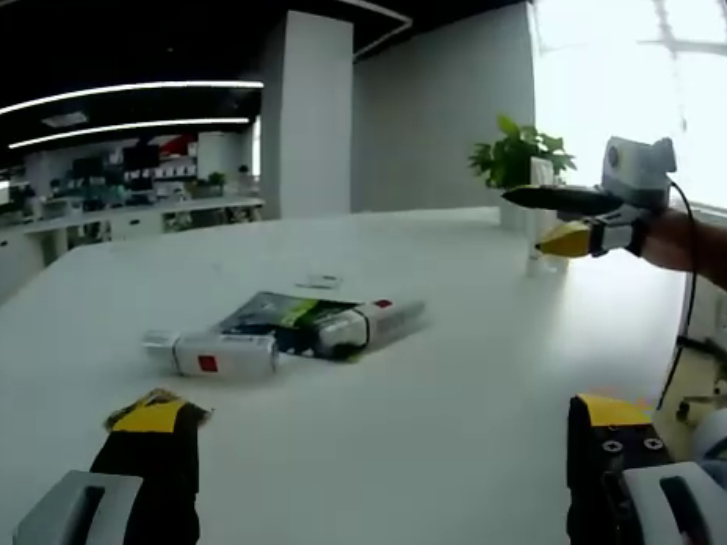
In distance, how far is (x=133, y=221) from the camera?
1.906 metres

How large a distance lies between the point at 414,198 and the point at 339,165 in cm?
87.0

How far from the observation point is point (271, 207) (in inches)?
117.37

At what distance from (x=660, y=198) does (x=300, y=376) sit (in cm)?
37.0

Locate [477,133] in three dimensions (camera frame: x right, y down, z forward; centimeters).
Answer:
(97.9, -119.4, 257.7)

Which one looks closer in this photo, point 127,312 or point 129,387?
point 129,387

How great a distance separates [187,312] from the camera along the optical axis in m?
0.358

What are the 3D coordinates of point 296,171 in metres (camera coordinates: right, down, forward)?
(-0.600, -0.893, 2.827)

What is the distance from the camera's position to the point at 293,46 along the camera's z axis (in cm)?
246.4

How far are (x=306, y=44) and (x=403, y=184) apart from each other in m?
1.793

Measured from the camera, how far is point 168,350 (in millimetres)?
230

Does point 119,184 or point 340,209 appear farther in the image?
point 119,184

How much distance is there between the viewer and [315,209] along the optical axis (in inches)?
118.91

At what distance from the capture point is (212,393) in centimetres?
21.8

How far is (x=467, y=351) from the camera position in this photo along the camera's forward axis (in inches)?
11.14

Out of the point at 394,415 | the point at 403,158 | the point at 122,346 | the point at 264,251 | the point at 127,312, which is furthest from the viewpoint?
the point at 403,158

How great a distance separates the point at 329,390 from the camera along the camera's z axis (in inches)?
9.14

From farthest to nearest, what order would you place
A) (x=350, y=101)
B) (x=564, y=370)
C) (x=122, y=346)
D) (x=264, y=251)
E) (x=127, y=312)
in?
(x=350, y=101)
(x=264, y=251)
(x=127, y=312)
(x=122, y=346)
(x=564, y=370)

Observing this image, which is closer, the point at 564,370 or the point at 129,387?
the point at 129,387

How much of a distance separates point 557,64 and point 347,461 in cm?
280.2

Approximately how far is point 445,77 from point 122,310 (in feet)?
10.654

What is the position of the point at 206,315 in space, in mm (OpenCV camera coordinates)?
(-183, 52, 354)

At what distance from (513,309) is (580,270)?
268 mm
